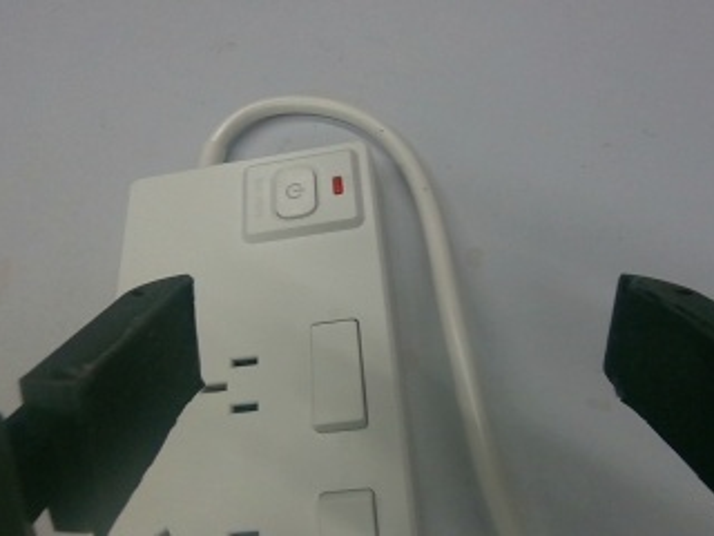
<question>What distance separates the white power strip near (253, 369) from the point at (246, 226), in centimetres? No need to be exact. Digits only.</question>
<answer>5</answer>
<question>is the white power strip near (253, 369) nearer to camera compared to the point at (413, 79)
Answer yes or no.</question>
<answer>yes</answer>
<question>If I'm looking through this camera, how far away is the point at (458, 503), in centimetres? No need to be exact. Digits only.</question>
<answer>14</answer>
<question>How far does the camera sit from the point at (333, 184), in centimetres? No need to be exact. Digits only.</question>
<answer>15</answer>
